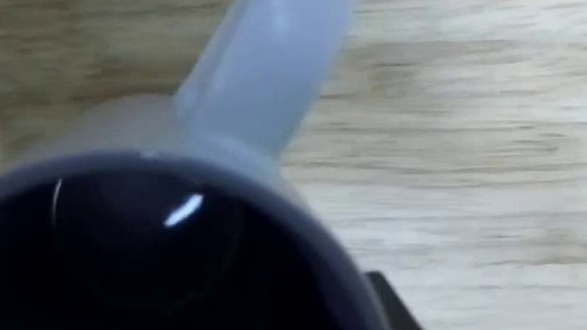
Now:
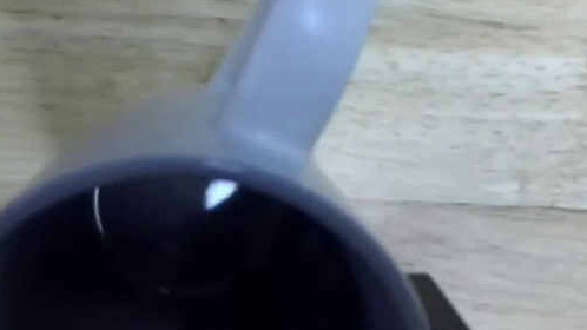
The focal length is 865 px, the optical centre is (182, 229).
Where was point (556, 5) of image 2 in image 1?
out of view
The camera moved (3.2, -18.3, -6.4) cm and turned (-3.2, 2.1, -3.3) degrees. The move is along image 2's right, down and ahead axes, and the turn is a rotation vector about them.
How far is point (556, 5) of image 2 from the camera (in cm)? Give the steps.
Same point in image 1: out of view, so can't triangulate
Estimated depth ~ 23.8 cm
